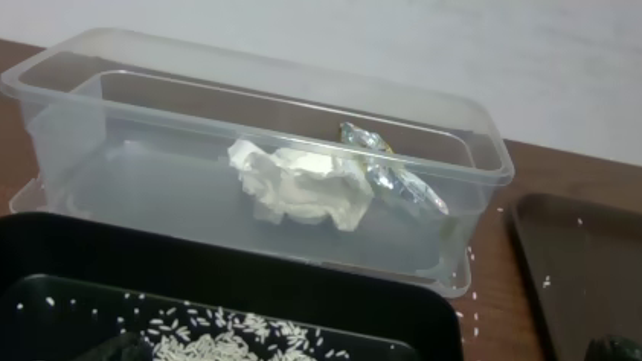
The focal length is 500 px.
(1) Depth estimate for the point at (441, 12), please. Measure in centimeters. Round it.
Solution: about 56 centimeters
(2) how far away is the point at (270, 206) from the point at (9, 332)
Measure in centimeters. Round it.
Solution: about 16 centimeters
(3) How far away does the point at (622, 153) sit from the point where this was shot? Measure in centimeters. Round it.
Solution: about 62 centimeters
(4) Relative to the camera, is the point at (70, 26) nearer than the point at (270, 206)? Answer yes or no.
Solution: no
(5) Please tell me the depth of the point at (529, 63) as seen from the camera. Measure in centimeters. Round it.
Solution: about 57 centimeters
(6) Tell me how far into the scene the point at (84, 268) sits, measured from the camera. Measure in centimeters. Round it.
Solution: about 31 centimeters
(7) Measure the point at (70, 26) to the point at (84, 268), straight line. Measure in centimeters. Round it.
Solution: about 40 centimeters
